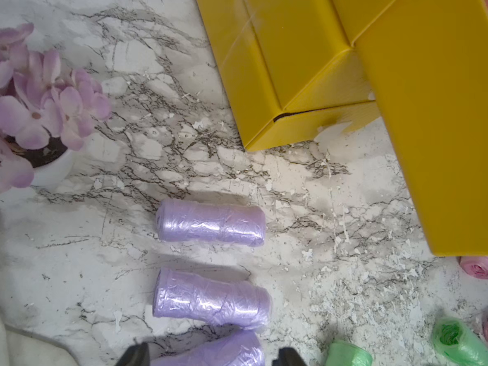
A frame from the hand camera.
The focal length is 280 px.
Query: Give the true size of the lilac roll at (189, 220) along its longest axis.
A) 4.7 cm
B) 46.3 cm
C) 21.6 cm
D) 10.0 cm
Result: D) 10.0 cm
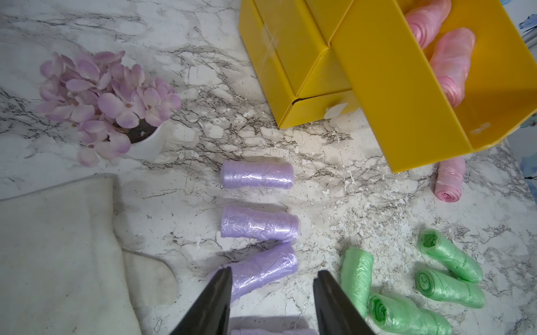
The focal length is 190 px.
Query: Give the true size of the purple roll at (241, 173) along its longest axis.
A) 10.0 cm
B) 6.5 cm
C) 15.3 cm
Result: A) 10.0 cm
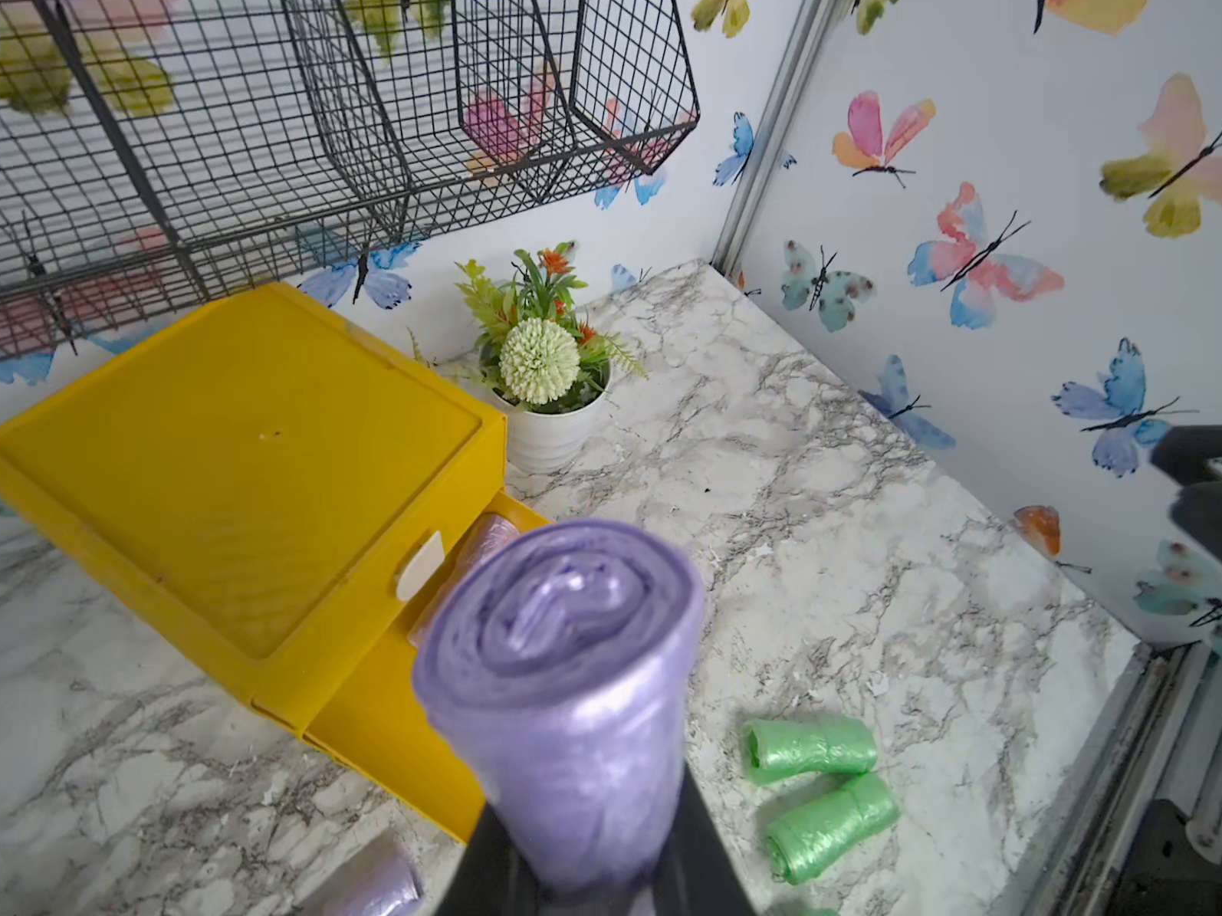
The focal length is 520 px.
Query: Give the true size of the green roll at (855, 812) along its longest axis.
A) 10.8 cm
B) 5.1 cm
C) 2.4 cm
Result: A) 10.8 cm
